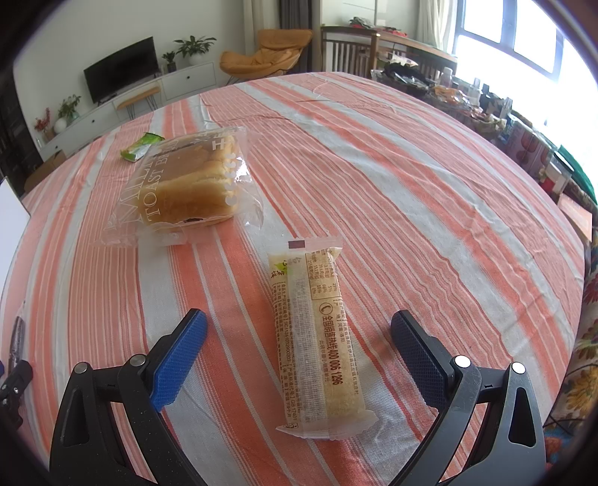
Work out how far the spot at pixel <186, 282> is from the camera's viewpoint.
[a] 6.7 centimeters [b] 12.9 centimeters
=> b
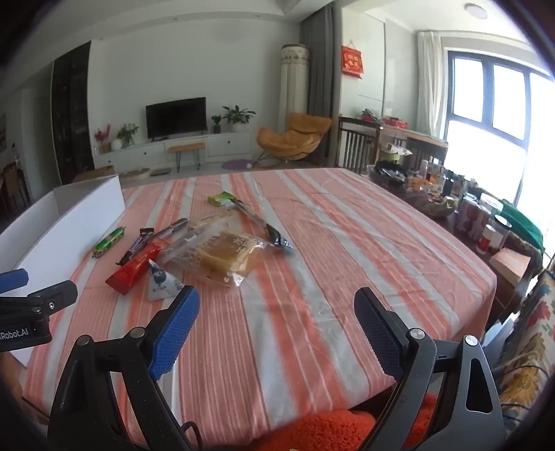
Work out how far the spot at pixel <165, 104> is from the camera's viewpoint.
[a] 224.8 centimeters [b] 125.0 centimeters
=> a
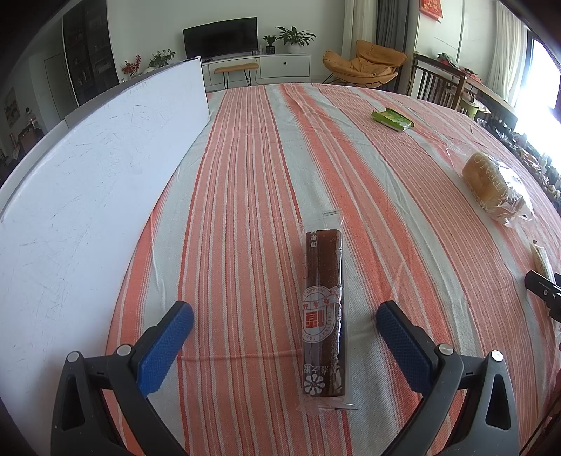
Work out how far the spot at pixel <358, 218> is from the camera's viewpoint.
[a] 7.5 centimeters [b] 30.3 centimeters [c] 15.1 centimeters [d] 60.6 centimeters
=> c
